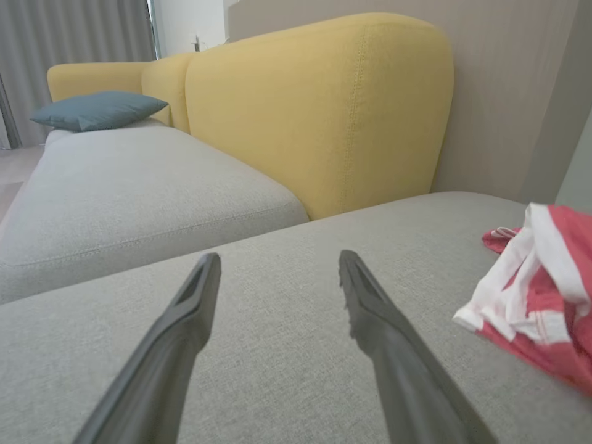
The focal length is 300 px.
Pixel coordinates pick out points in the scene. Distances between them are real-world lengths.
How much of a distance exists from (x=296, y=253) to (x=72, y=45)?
3.587 meters

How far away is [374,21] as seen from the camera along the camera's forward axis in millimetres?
547

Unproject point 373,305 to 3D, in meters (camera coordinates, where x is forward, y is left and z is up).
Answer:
(0.080, -0.020, -0.022)

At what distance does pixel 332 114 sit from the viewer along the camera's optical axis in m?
0.585

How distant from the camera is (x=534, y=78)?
1.897 feet

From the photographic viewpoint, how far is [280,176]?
77.2cm

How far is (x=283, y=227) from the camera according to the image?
0.605m

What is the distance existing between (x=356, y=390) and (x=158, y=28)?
11.569 ft

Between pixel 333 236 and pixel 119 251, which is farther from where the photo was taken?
pixel 119 251

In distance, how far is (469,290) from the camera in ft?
0.938

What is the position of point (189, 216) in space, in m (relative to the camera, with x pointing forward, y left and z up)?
(0.521, 0.189, 0.009)

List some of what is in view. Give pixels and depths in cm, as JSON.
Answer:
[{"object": "yellow backrest", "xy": [316, 105], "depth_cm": 61.4}, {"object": "blue cushion", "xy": [97, 109], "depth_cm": 132.5}, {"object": "garment", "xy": [579, 308], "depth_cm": 20.3}]

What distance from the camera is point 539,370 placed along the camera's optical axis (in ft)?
0.690

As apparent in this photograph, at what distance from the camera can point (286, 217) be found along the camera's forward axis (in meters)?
0.614

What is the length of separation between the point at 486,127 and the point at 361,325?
737mm

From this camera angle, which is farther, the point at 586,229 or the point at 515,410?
the point at 586,229

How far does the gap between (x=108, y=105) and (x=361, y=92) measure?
53.21 inches

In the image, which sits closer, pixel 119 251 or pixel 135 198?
pixel 119 251
